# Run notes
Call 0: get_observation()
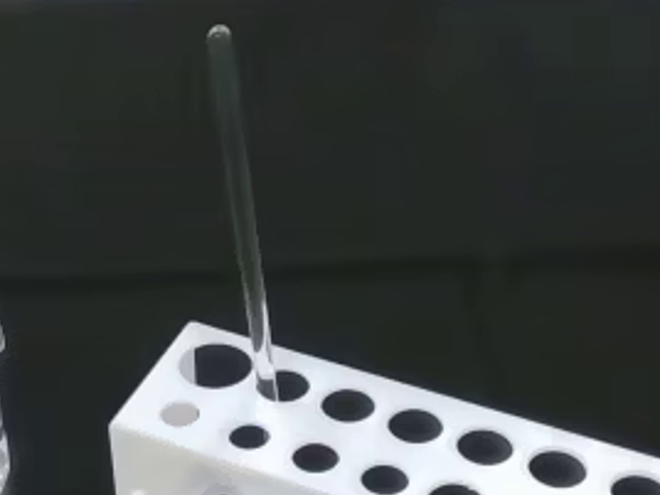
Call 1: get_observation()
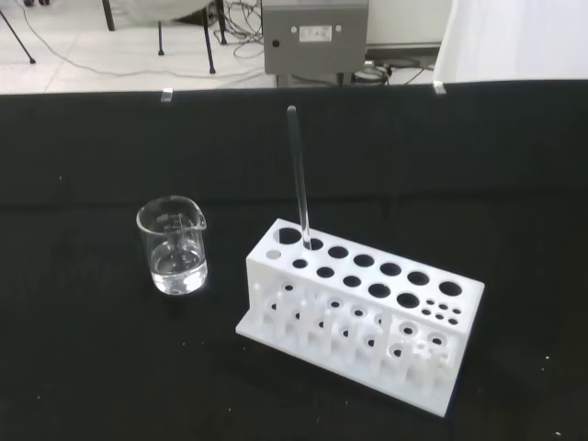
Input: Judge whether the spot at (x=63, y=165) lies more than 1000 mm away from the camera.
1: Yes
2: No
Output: 2
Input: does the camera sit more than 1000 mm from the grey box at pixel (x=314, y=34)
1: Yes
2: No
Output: 1
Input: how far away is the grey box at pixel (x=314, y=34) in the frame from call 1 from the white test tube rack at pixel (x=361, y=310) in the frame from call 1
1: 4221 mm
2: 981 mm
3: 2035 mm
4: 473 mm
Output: 3
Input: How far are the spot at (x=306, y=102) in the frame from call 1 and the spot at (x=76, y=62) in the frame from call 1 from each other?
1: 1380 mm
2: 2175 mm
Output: 2
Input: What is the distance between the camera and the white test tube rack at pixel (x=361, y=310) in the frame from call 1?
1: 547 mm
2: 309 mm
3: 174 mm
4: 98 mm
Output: 1
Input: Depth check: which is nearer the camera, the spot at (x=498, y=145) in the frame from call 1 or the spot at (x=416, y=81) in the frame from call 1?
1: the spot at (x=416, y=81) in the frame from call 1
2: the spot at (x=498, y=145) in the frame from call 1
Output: 2
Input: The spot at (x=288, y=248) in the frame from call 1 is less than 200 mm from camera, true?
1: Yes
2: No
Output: 2
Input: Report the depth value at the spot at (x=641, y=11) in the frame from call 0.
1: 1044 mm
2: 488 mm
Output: 1
